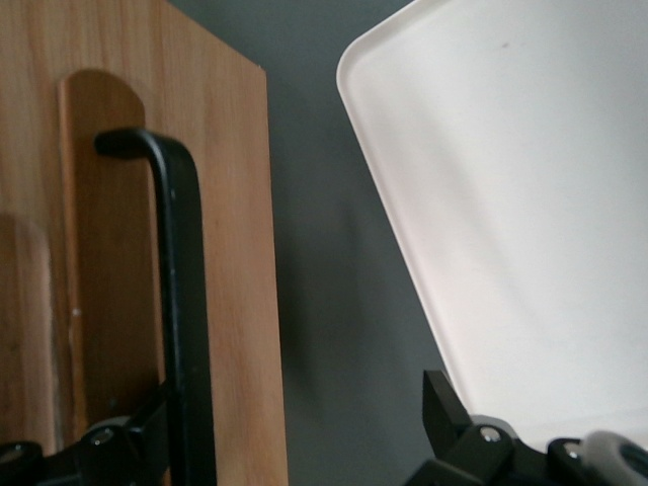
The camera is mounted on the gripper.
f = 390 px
the handle at pixel [187, 304] range from camera (inches): 4.7
distance from the beige tray at pixel [527, 203] to the handle at pixel [187, 304] (inches): 10.8
camera-to-beige tray at pixel [527, 203] distance (inches): 12.0
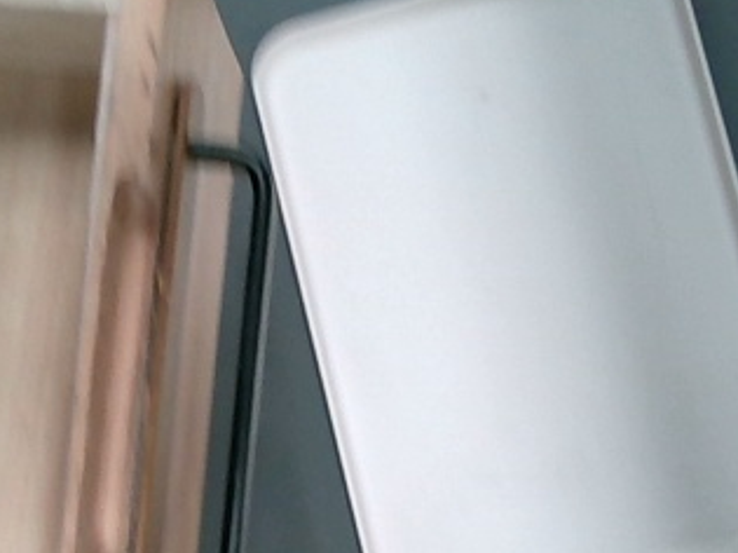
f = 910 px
the point at [41, 493] range from camera (inches): 14.5
distance from the point at [460, 80] to the point at [345, 490] (inches): 10.4
camera-to-point at [460, 80] distance (inches): 23.0
